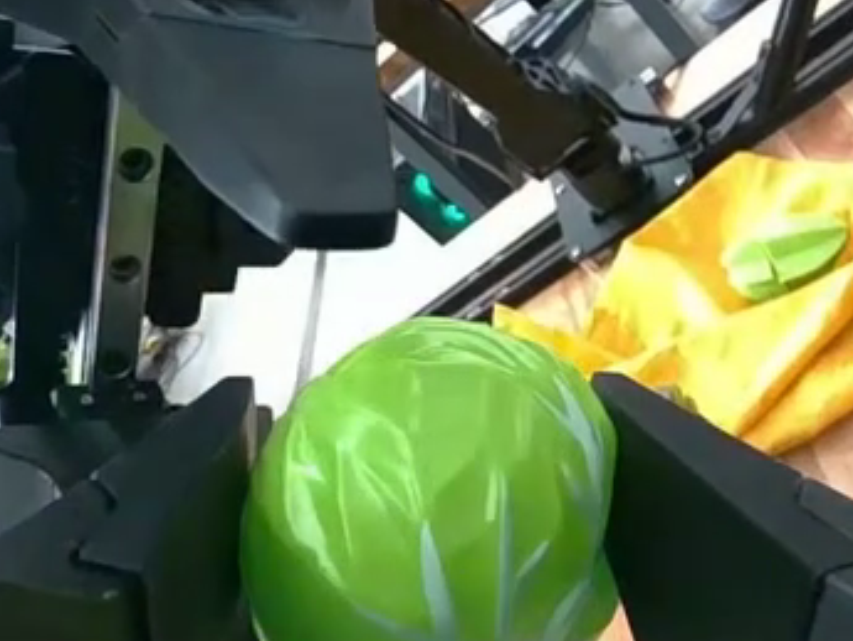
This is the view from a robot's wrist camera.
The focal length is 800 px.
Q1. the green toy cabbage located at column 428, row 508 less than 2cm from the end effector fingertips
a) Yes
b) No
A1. b) No

